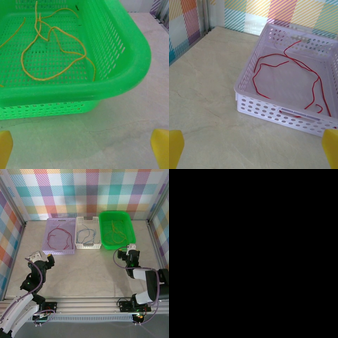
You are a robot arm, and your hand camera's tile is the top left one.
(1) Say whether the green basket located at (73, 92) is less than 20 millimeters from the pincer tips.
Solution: No.
